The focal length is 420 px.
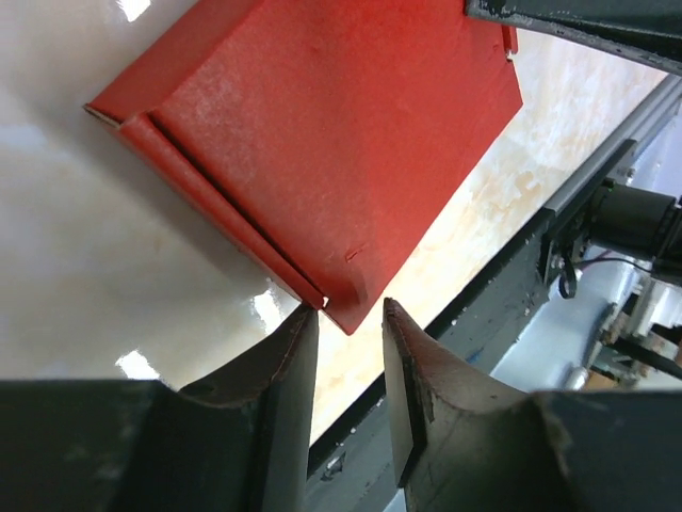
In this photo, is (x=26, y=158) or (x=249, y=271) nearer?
(x=26, y=158)

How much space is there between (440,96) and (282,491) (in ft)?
0.403

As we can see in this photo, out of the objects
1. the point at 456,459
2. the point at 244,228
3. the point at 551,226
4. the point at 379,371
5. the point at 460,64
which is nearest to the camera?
the point at 456,459

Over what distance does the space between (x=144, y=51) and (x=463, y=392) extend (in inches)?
3.92

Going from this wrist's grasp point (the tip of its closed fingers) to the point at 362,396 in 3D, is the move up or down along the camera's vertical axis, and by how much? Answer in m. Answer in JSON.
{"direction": "down", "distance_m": 0.061}

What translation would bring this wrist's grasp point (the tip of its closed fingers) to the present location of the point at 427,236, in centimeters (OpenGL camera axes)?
(4.2, 3.0, -6.9)

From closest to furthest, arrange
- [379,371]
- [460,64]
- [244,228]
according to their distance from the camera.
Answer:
[244,228], [460,64], [379,371]

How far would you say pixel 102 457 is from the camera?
31 mm

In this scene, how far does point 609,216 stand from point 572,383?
45.3 cm

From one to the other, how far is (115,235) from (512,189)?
0.241m

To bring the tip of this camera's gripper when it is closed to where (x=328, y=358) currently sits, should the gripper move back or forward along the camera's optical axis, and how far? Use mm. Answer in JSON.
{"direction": "forward", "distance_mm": 46}

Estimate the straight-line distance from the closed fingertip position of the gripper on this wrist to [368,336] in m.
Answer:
0.068

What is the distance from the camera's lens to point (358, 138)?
0.119 m

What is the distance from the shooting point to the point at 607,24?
12.3 centimetres

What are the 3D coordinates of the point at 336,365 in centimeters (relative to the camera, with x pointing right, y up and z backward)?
(-0.5, -5.3, -20.2)

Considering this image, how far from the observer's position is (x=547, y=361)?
54.9 centimetres

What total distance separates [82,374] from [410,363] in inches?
3.53

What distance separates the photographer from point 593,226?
39.2 centimetres

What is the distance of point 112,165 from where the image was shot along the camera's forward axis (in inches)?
3.90

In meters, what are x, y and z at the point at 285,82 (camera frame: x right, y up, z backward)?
(-0.014, 0.041, -0.097)

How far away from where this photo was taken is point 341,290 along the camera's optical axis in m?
0.136

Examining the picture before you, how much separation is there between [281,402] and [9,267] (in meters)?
0.074

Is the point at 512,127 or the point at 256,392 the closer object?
the point at 256,392

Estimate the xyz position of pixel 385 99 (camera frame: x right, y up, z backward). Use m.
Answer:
(0.011, 0.046, -0.122)

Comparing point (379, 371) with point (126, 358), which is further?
point (379, 371)

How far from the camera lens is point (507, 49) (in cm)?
15.7

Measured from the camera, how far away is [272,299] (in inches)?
6.06
